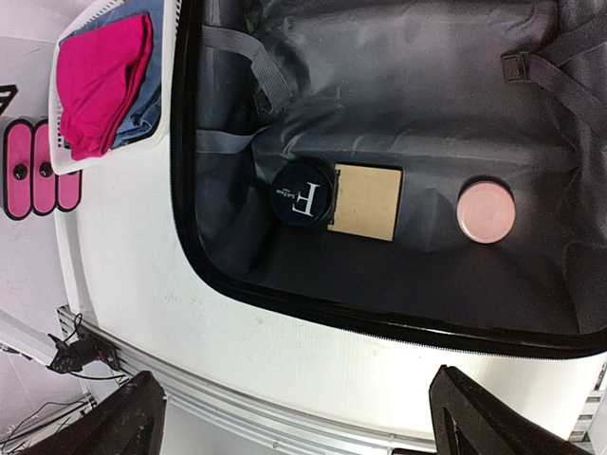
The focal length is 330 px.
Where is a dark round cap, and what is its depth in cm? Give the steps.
Position in the image: (302, 189)
Endpoints: (301, 163), (301, 226)
Apparent span = 226 − 163 = 63 px
Actual span ≈ 6.3 cm
Depth = focal length × actual span ÷ apparent span = 330 × 6.3 ÷ 63 = 33.0 cm
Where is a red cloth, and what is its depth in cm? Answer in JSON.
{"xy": [101, 62], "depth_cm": 37.1}
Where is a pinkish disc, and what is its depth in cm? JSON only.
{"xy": [486, 206], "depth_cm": 25.3}
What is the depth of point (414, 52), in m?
0.265
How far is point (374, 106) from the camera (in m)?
0.294
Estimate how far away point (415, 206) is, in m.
0.292
